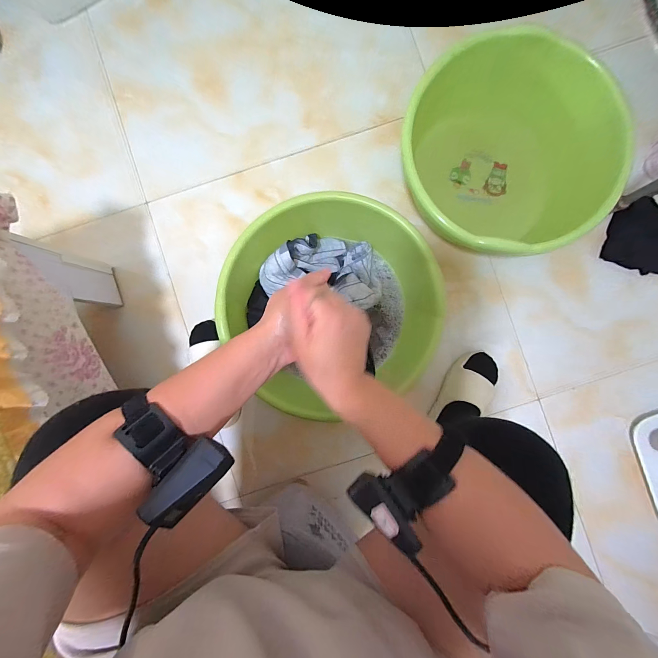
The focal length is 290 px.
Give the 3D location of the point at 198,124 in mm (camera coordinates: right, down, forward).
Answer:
(-347, -545, 775)

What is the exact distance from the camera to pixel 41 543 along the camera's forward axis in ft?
0.62

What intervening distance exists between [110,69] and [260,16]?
419 mm

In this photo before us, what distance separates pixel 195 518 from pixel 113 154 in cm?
88.8

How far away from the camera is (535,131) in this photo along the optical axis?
64.7 centimetres

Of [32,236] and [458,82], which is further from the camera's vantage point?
[32,236]

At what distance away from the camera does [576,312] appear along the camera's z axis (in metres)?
0.71

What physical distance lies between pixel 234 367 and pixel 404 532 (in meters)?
0.21

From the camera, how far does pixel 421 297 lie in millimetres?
587

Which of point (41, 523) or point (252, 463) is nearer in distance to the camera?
point (41, 523)

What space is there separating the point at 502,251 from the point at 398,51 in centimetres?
58.6

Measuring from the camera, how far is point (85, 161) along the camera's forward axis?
2.489ft

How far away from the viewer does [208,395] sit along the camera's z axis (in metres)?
0.26

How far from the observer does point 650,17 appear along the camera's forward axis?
2.381ft

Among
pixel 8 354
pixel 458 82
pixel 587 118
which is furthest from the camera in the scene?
pixel 458 82

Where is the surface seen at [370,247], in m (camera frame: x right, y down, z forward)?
(0.097, -0.192, 0.688)

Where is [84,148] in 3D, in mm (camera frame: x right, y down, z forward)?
(-635, -469, 756)

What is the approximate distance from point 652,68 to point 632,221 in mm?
424

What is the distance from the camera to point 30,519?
193 mm

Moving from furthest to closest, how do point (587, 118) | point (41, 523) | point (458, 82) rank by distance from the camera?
point (458, 82), point (587, 118), point (41, 523)

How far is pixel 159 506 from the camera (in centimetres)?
22.0

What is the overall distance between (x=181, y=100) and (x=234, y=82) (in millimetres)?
149

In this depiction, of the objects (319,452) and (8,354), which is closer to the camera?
(8,354)
